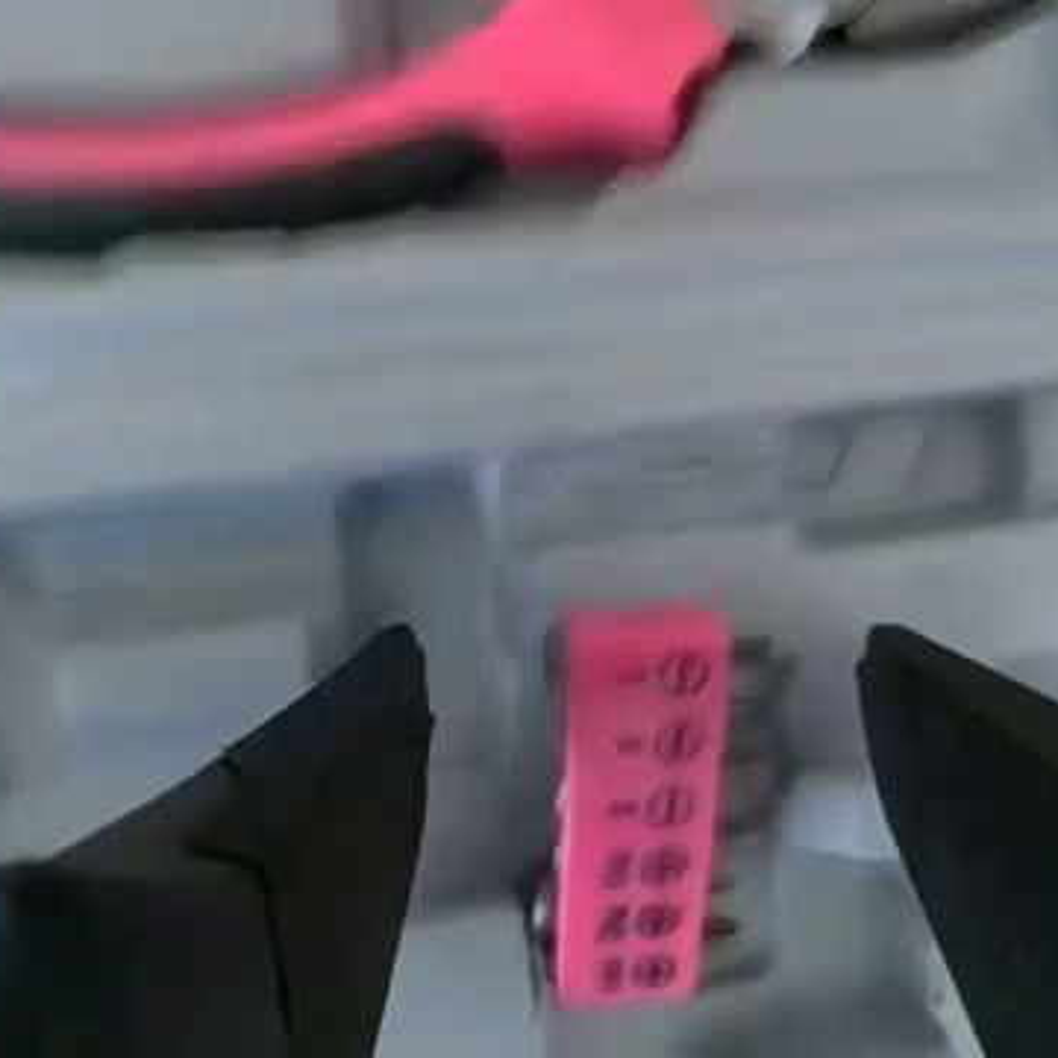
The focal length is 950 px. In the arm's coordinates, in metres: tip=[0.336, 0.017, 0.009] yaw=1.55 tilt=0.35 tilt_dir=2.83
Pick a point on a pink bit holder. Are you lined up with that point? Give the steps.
Pink bit holder: at (636, 777)
Where the gripper would land: (658, 687)
Gap right in the picture ≈ -0.004 m
Gap up in the picture ≈ -0.009 m
Picture right, in the arm's axes = (cos(yaw), sin(yaw)) = (cos(1.55), sin(1.55)) = (0.021, 1.000)
Picture up, in the arm's axes = (-sin(yaw), cos(yaw)) = (-1.000, 0.021)
Move = gap right × picture right + gap up × picture up = -0.004 × (0.021, 1.000) + (-0.009) × (-1.000, 0.021) = (0.009, -0.004) m
New position = tip + move = (0.336, 0.017) + (0.009, -0.004) = (0.345, 0.013) m
Distance to move = √(0.009² + (-0.004)²) = 0.010 m
Lined up (within 0.02 m)? 0.010 < 0.02, so yes
